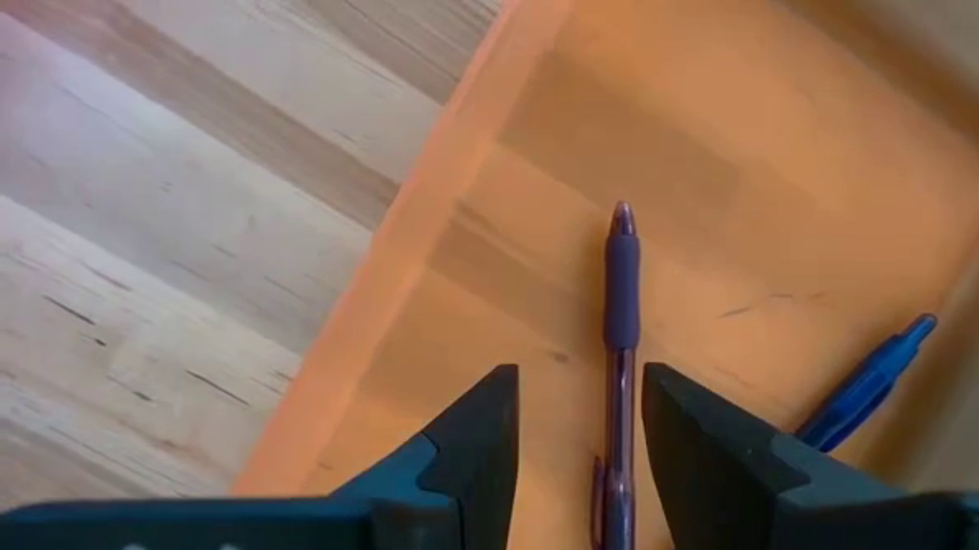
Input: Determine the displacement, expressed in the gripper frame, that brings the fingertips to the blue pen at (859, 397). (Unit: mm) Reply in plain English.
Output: From the current fingertip position, the blue pen at (859, 397) is reached by moving 99 millimeters right, 41 millimeters down and 62 millimeters forward.
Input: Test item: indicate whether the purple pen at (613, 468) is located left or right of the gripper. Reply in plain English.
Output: The side of the gripper that the purple pen at (613, 468) is on is the right.
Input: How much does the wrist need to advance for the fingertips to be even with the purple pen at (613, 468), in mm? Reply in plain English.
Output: Ignoring sideways offset, the purple pen at (613, 468) is ahead of the fingertips along the gripper's axis by 48 millimeters.
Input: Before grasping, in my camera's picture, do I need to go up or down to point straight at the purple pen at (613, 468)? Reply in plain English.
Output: In the wrist camera image, pointing straight at the purple pen at (613, 468) requires the gripper to move down.
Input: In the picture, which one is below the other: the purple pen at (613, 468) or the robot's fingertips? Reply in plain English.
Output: The purple pen at (613, 468) appears below the robot's fingertips in the picture.
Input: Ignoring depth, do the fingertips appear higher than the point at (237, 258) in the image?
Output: No.
